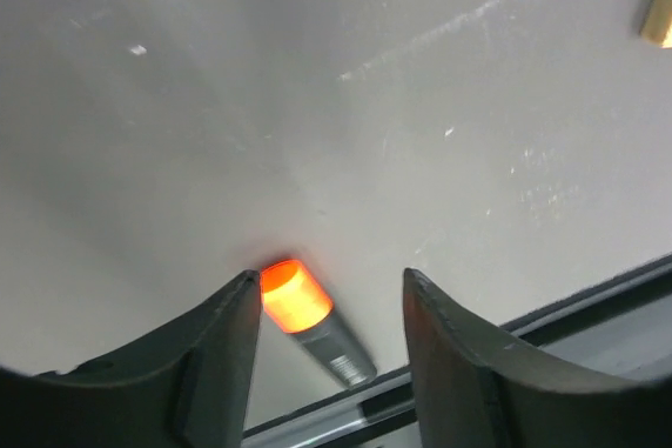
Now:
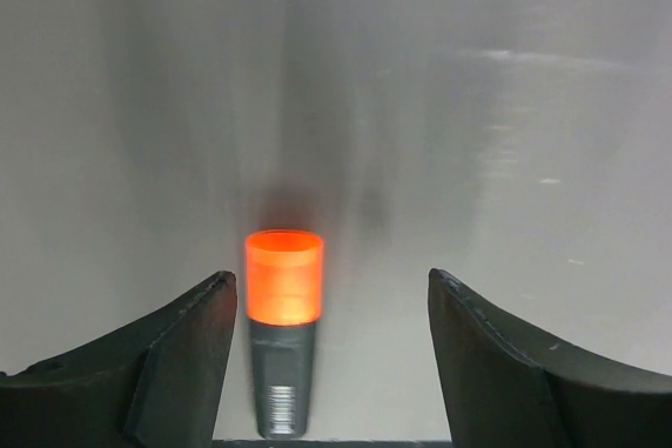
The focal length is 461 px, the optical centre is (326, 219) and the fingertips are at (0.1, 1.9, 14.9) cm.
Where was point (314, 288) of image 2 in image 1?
[317, 295]
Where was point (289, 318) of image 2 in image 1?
[313, 320]
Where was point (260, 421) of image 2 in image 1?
[340, 380]
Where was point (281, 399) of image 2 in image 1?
[343, 364]
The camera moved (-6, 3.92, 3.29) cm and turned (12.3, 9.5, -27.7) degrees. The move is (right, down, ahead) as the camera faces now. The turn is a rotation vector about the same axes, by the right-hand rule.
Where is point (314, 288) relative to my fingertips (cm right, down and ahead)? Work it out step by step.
In image 1: (317, 295)
Lens distortion: small
Without the rotation = (317, 295) rotated by (-12.3, -9.5, 27.7) degrees = (177, 368)
Disparity in x = 177 - 314 = -137 px
Pixels from centre = 177 - 326 = -149 px
Depth = (focal length · move right - pixels from centre · move ahead) / disparity = (461 · (-6) - (-149) · 3.29) / (-137) = (-2766 - (-490.21)) / (-137) = -2275.79 / (-137) = 16.6 cm
Right of the camera = (x - centre x) · depth / focal length = (314 - 326) · 16.6 / 461 = -0.4 cm
Down from the camera = (y - centre y) · depth / focal length = (288 - 219) · 16.6 / 461 = 2.5 cm
Offset = (right, down, depth) - fingertips = (-0.4, 2.5, 16.6) - (0.1, 1.9, 14.9) = (-0.5, 0.6, 1.7) cm
Between the fingers? maybe
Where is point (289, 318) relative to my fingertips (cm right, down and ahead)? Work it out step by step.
In image 1: (313, 320)
Lens distortion: small
Without the rotation = (313, 320) rotated by (-12.3, -9.5, 27.7) degrees = (159, 392)
Disparity in x = 159 - 289 = -130 px
Pixels from centre = 159 - 326 = -167 px
Depth = (focal length · move right - pixels from centre · move ahead) / disparity = (461 · (-6) - (-167) · 3.29) / (-130) = (-2766 - (-549.43)) / (-130) = -2216.57 / (-130) = 17.1 cm
Right of the camera = (x - centre x) · depth / focal length = (289 - 326) · 17.1 / 461 = -1.4 cm
Down from the camera = (y - centre y) · depth / focal length = (318 - 219) · 17.1 / 461 = 3.7 cm
Offset = (right, down, depth) - fingertips = (-1.4, 3.7, 17.1) - (0.1, 1.9, 14.9) = (-1.5, 1.8, 2.2) cm
Between the fingers? no
